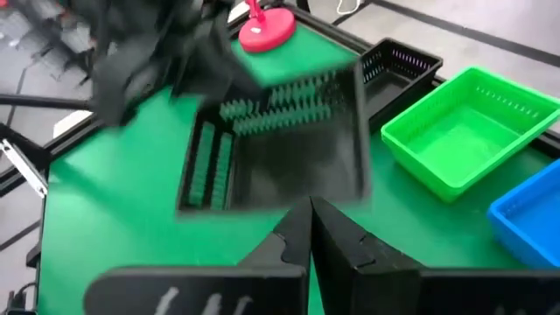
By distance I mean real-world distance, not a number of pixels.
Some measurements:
[request] Now find how far pixel 507,91 is from pixel 496,251.
[reply] 18.6 centimeters
[request] How far is pixel 541,65 from me, looking through this camera?
[reply] 138.1 centimeters
[request] Is pixel 251,120 more than 10 centimeters from where the picture was taken? Write 1 for yes and 0 for no.
[reply] 1
[request] Which of pixel 133,80 and pixel 496,251 is the camera farther from?
[reply] pixel 496,251
[request] whether pixel 8,54 is farther from the viewer than pixel 7,274
Write 1 for yes and 0 for no.
[reply] 1
[request] Judge whether pixel 507,91 lies more than 20 centimeters away from the camera. Write 1 for yes and 0 for no.
[reply] 1
